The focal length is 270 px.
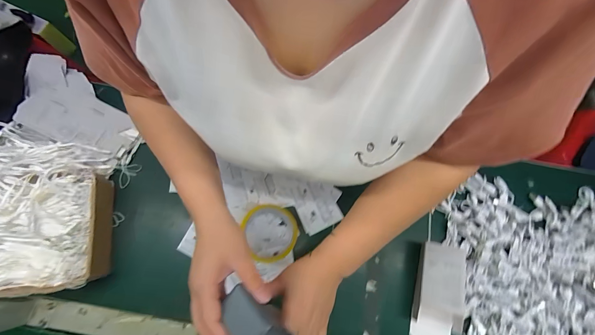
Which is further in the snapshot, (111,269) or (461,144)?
(111,269)

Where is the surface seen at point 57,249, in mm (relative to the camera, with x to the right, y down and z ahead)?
(-394, 135, 448)

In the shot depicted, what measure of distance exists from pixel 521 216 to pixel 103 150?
77.9cm

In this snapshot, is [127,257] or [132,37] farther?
[127,257]

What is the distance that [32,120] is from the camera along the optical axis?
48.6 cm

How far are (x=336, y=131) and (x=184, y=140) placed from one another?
181 mm

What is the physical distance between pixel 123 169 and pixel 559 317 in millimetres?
805

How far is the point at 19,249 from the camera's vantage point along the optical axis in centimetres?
45.5

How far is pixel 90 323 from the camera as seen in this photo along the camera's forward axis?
44.6 centimetres

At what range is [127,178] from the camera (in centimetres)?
51.0

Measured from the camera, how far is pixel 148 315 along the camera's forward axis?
44.6cm

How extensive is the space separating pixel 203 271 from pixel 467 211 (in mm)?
481

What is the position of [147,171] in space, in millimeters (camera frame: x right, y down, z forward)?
(-282, 8, 513)

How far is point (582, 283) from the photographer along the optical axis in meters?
0.452

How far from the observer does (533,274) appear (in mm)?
462

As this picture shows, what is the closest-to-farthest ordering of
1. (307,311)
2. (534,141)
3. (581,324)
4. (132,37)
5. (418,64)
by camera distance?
(418,64) < (132,37) < (534,141) < (307,311) < (581,324)

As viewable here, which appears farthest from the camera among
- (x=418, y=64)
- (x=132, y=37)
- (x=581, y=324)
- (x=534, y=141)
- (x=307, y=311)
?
(x=581, y=324)

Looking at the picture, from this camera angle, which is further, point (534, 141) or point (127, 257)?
point (127, 257)

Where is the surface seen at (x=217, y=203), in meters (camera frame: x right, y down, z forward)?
(-0.088, 0.040, 0.301)

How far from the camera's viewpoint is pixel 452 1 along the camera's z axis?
6.02 inches

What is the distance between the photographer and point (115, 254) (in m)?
0.473

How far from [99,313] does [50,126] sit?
337mm

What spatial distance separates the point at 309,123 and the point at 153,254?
0.397 m
